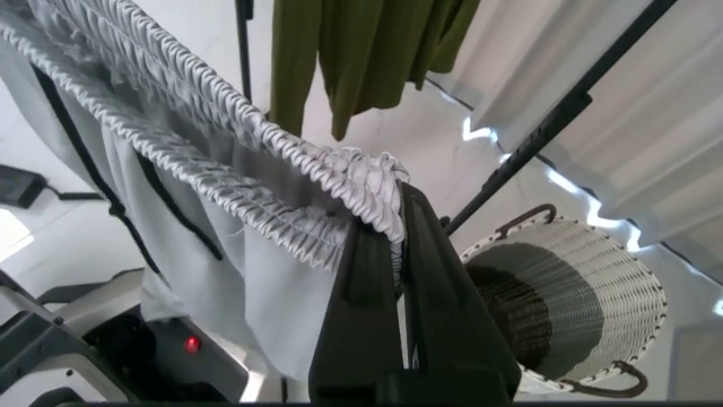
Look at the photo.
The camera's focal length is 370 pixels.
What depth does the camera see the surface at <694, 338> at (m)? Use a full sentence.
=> The depth of the surface at <694, 338> is 1.201 m.
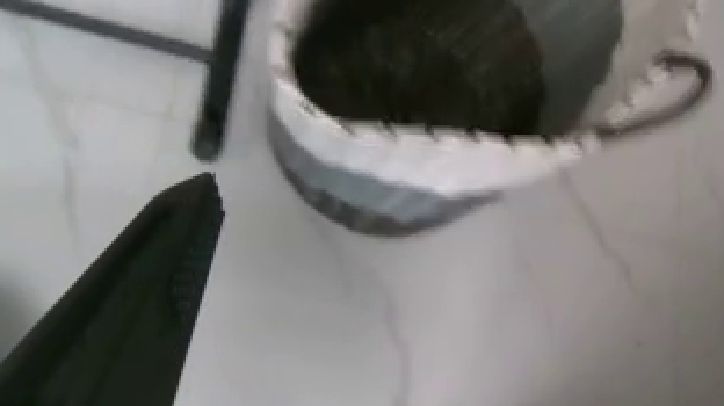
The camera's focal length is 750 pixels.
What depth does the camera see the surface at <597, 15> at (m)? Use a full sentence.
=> The depth of the surface at <597, 15> is 0.915 m.
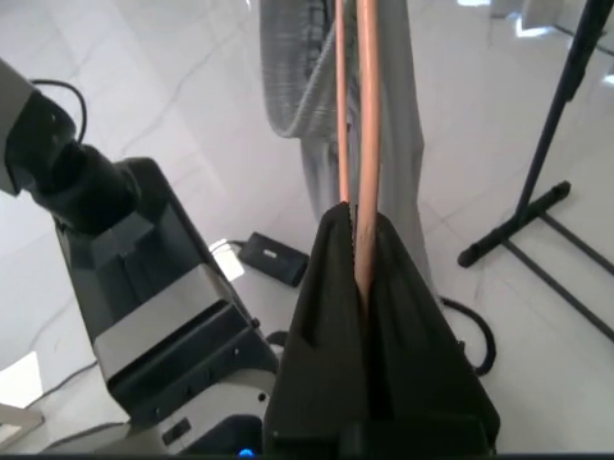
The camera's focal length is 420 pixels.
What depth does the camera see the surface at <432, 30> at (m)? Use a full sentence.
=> The depth of the surface at <432, 30> is 1.679 m.
